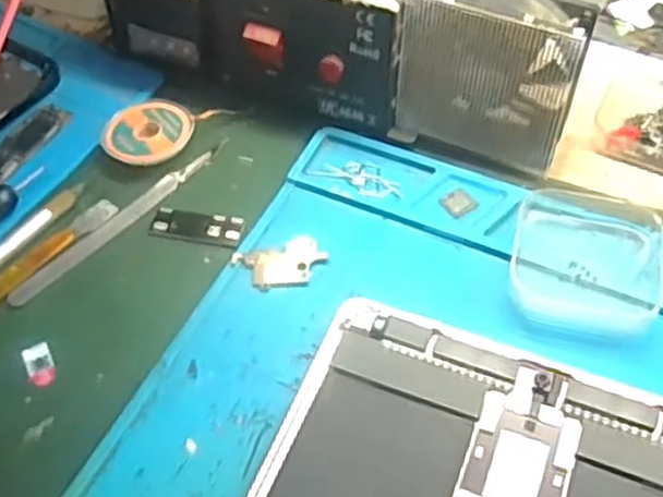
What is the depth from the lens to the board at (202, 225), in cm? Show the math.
Opposite edges: (151, 221), (243, 234)
Real size across the line of sight ≈ 4.4 cm
Size in pixels = √((243 − 151)² + (234 − 221)²) = 93 px
Focal length ≈ 810 px
Distance = focal length × real size / size in pixels = 810 × 4.4 / 93 = 38.3 cm
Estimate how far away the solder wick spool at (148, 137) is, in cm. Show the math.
Opposite edges: (101, 147), (195, 119)
Real size across the line of sight ≈ 5.0 cm
Size in pixels = √((195 − 101)² + (147 − 119)²) = 98 px
Distance = focal length × real size / size in pixels = 810 × 5.0 / 98 = 41.3 cm
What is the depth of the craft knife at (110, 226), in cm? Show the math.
Opposite edges: (9, 306), (219, 149)
Real size across the line of sight ≈ 12.5 cm
Size in pixels = √((219 − 9)² + (306 − 149)²) = 262 px
Distance = focal length × real size / size in pixels = 810 × 12.5 / 262 = 38.6 cm
